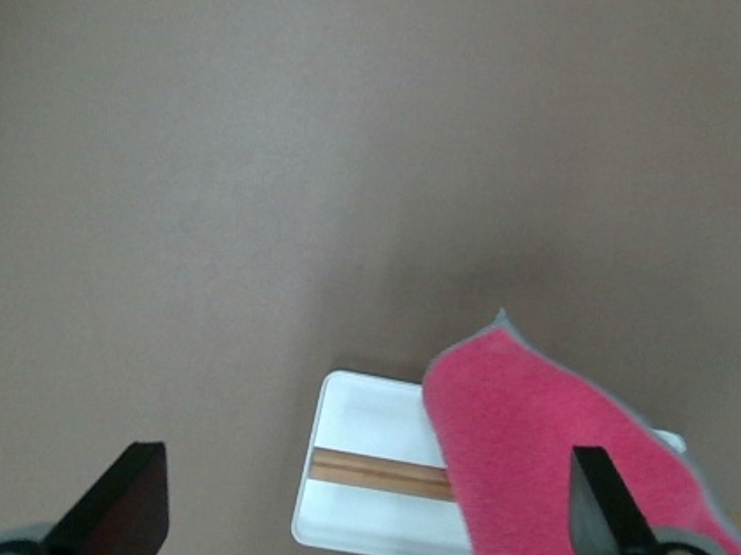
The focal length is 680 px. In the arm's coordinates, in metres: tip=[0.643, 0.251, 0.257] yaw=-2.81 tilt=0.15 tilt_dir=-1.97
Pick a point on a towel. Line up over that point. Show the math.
Towel: at (550, 471)
Where the gripper would land: (357, 310)
Error right in the image ~ 0.081 m
Error up in the image ~ -0.054 m
Image right, in the arm's axes = (cos(yaw), sin(yaw)) = (cos(-2.81), sin(-2.81)) = (-0.946, -0.326)
Image up, in the arm's axes = (-sin(yaw), cos(yaw)) = (0.326, -0.946)
Move = error right * image right + error up * image up = 0.081 * (-0.946, -0.326) + (-0.054) * (0.326, -0.946) = (-0.094, 0.025) m
Goal = tip + move = (0.643, 0.251) + (-0.094, 0.025) = (0.549, 0.276) m
Distance to move = sqrt((-0.094)**2 + 0.025**2) = 0.097 m
Lined up already (within 0.02 m)? 0.097 >= 0.02, so no
